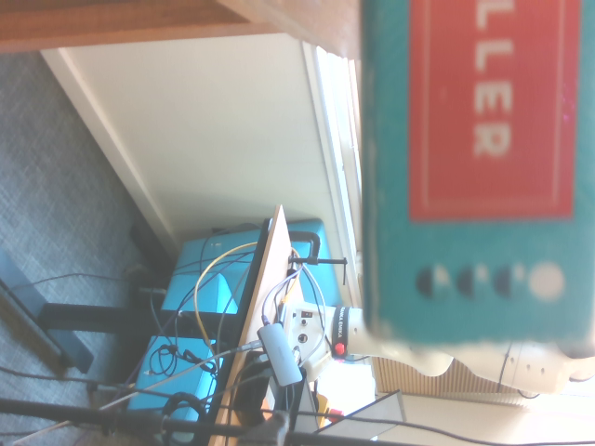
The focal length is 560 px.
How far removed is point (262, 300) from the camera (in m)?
1.209

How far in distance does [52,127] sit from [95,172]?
0.833 ft

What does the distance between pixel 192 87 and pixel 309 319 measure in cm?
80.6

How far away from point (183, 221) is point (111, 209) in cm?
31.1

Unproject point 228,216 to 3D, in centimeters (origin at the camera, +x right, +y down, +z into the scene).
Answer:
(-27.3, -0.7, 217.5)

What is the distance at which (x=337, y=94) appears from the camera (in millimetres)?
1775

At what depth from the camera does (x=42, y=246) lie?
1.655 metres

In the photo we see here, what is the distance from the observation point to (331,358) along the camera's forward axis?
4.824ft

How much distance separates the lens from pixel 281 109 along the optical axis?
177.2cm

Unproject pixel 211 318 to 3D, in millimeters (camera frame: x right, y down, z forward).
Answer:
(-230, 265, 1485)

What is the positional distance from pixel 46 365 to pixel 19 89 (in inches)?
31.53

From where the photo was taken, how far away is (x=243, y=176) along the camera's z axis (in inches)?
78.91

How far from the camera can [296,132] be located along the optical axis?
6.008ft

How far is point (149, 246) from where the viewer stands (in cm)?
225.6

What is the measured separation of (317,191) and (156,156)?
0.580m

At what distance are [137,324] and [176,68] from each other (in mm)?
764

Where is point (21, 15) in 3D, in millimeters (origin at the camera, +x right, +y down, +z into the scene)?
(-171, -125, 351)

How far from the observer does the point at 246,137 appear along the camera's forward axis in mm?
1875
